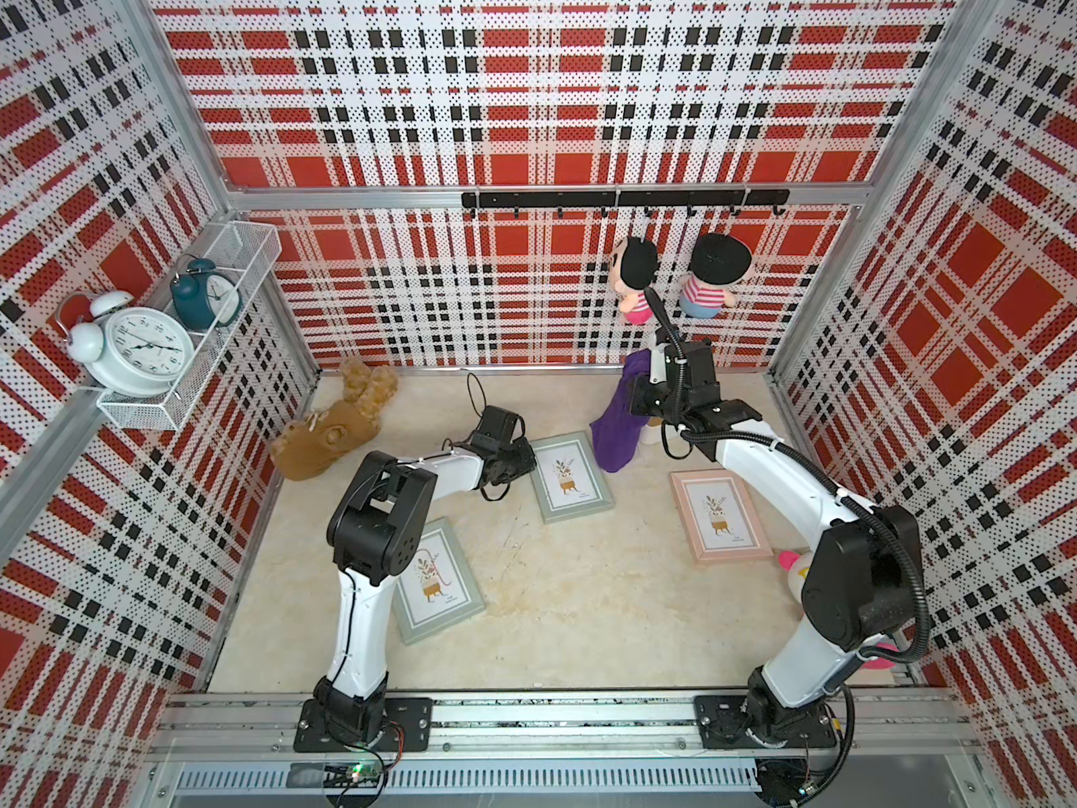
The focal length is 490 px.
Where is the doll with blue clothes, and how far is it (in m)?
(717, 260), 0.939 m
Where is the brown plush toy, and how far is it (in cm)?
(305, 446), 98.8 cm
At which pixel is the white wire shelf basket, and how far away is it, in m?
(246, 252), 0.921 m
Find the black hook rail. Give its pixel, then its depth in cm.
(732, 198), 90.1 cm
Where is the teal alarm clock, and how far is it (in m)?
(204, 298), 0.721 m
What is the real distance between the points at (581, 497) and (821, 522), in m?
0.544
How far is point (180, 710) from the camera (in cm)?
79.2
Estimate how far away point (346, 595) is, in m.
0.594
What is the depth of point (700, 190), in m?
0.919
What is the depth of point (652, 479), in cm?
103.1
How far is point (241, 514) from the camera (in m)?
0.984
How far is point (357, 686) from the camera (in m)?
0.630
